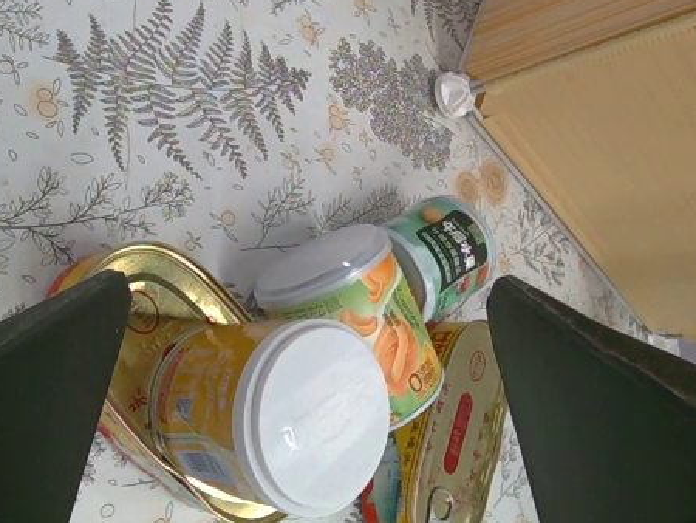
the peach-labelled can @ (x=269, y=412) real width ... 59 mm
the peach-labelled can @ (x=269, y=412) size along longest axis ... 92 mm
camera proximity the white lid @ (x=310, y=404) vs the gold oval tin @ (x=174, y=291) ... the white lid
